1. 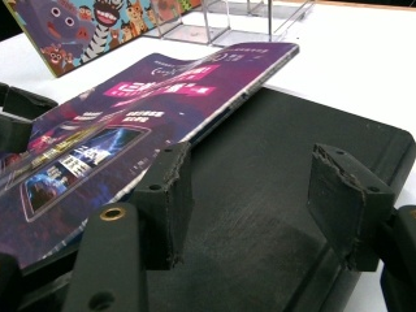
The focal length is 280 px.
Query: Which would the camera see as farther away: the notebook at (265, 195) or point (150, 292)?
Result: notebook at (265, 195)
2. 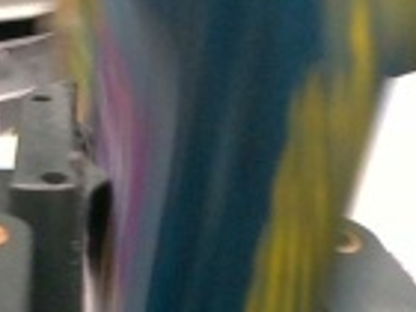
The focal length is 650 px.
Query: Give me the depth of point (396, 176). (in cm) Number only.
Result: 57.4
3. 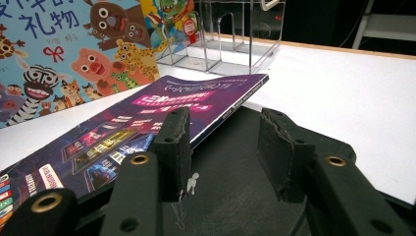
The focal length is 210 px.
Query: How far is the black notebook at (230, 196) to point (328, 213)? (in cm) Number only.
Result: 8.7
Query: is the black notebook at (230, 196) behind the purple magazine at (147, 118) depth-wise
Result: no
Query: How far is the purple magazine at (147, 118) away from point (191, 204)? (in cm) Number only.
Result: 12.1
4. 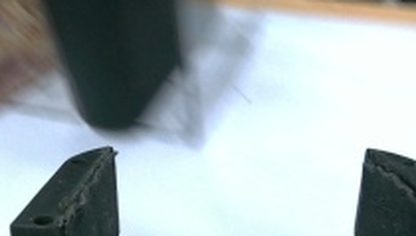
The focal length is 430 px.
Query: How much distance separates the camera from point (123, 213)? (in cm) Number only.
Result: 21.4
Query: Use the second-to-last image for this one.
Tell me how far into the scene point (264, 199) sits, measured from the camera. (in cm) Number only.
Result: 13.7
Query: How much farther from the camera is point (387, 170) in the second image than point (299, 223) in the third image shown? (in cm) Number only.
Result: 45.8
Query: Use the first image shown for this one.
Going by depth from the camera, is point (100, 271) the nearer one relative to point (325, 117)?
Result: yes
